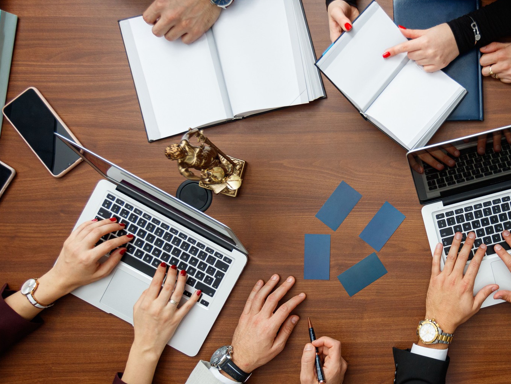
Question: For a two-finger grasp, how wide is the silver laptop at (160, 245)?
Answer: 26.5 centimeters

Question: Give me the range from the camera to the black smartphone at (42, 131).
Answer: 99.9 centimeters

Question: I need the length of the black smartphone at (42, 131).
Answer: 17.8 centimeters

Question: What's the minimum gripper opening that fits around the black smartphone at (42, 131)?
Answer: 8.3 centimeters

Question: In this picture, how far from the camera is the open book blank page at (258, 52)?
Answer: 96.7 centimeters

